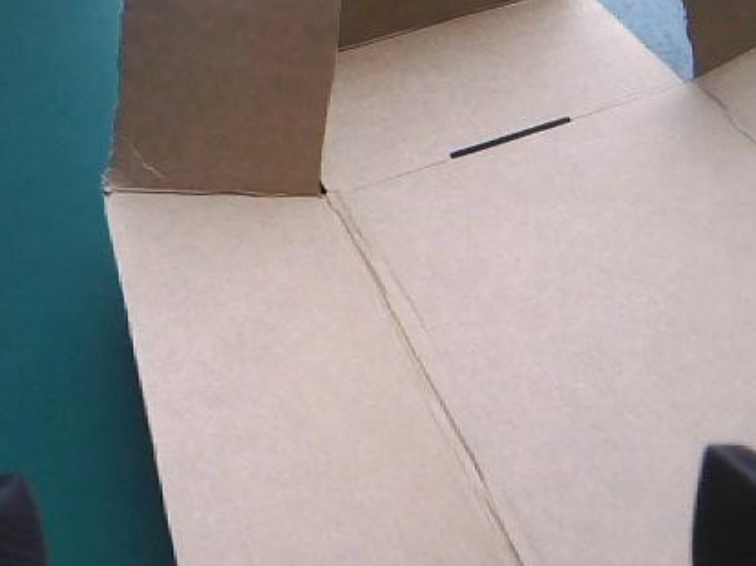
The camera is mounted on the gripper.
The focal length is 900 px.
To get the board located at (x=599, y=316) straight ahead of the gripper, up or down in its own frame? down
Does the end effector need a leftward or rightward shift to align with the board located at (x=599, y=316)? right
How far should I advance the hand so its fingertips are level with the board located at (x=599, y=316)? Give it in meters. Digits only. 0.208
